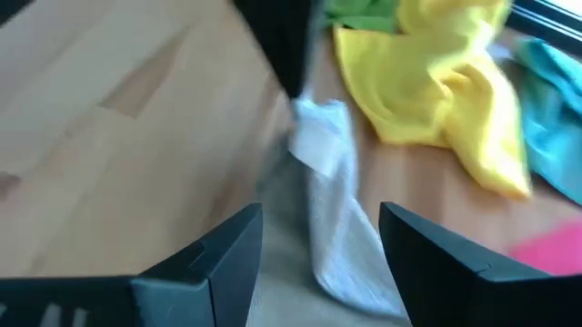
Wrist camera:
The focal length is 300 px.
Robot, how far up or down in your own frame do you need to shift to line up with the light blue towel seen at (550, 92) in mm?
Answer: 16 mm up
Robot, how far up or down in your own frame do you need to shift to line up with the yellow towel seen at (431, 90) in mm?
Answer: 24 mm up
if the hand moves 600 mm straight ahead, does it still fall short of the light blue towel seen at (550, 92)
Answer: nope
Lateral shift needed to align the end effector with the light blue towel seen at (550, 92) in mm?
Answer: 282 mm to the right
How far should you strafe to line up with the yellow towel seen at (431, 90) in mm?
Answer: 117 mm to the right
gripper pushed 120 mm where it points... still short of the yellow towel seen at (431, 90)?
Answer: yep
